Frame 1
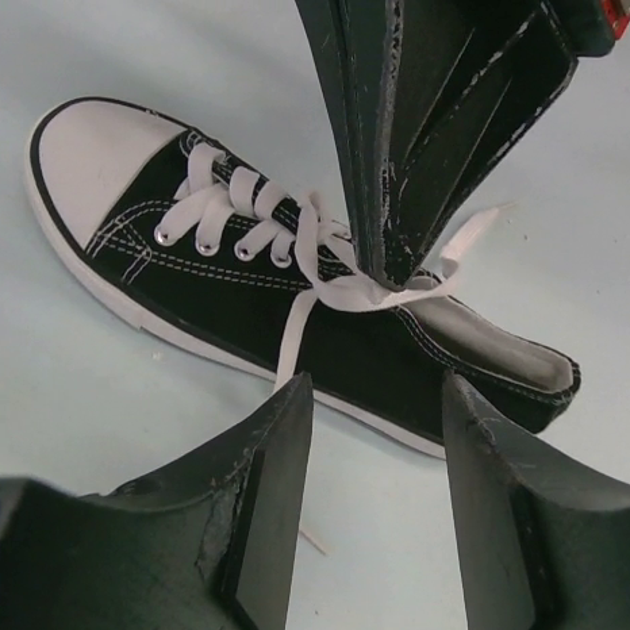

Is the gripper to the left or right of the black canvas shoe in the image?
right
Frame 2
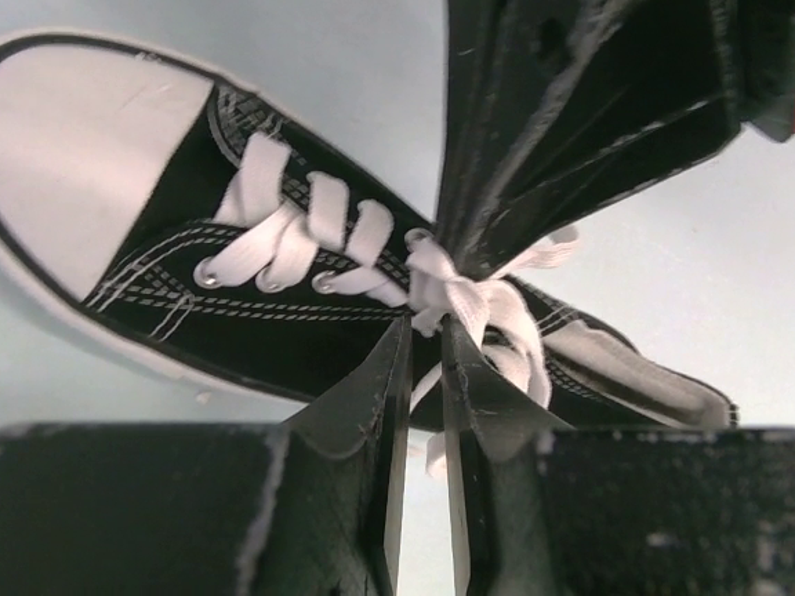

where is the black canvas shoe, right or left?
left
